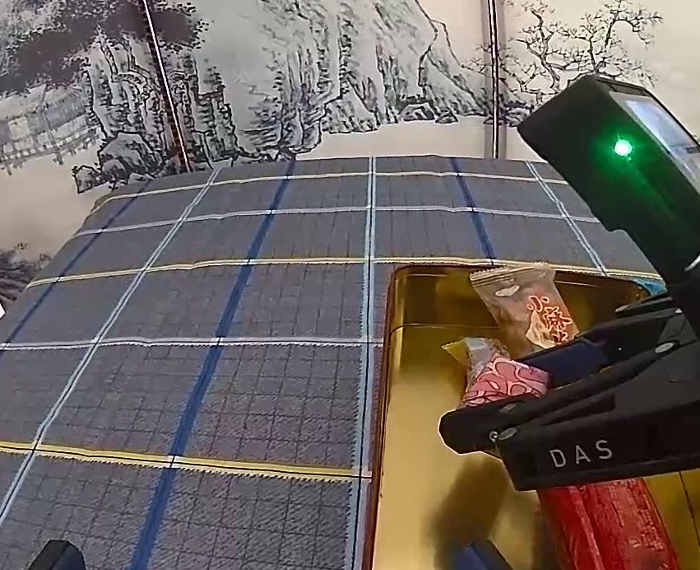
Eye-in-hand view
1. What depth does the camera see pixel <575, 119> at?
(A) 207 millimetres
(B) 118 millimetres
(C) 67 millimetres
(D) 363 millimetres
B
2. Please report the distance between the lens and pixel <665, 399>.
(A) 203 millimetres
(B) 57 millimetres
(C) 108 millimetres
C
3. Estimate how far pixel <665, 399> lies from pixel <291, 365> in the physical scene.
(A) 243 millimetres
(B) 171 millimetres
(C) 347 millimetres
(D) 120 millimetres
A
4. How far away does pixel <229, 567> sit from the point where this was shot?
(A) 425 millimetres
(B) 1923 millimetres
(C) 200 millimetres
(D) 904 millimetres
C
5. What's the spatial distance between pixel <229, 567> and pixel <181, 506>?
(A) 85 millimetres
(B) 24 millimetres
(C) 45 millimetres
C
